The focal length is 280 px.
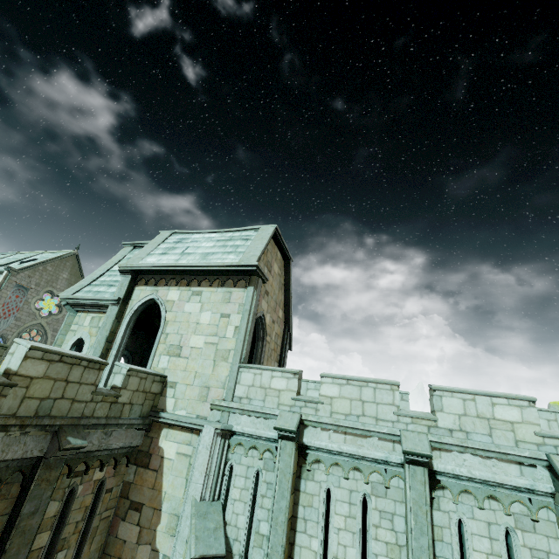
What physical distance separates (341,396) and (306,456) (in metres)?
1.99

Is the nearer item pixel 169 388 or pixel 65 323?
pixel 169 388

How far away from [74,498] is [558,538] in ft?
38.8

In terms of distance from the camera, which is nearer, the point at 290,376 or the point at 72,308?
the point at 290,376

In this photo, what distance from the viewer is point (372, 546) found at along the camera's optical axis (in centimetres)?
706

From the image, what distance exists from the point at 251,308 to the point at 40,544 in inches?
319

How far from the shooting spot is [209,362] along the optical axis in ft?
33.7

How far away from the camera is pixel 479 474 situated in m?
6.91

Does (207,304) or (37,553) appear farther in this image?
(207,304)

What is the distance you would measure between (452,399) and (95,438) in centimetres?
997

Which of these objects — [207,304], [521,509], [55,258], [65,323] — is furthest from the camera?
[55,258]

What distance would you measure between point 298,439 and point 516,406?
5904 mm

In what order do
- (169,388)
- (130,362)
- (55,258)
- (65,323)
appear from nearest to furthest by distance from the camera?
(169,388)
(65,323)
(130,362)
(55,258)

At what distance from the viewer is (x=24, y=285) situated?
34594mm

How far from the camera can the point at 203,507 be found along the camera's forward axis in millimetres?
8016

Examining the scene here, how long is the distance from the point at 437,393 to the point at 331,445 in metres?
3.35

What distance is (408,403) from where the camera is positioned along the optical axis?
1091 centimetres

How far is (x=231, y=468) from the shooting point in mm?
8898

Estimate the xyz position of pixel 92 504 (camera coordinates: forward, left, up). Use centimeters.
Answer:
(816, 547, -657)

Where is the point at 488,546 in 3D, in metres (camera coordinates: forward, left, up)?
(6.52, -4.88, -6.22)

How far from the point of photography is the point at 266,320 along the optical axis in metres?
13.2

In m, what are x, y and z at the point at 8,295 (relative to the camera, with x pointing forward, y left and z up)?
(33.12, 32.14, -1.92)

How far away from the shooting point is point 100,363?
7.87 meters
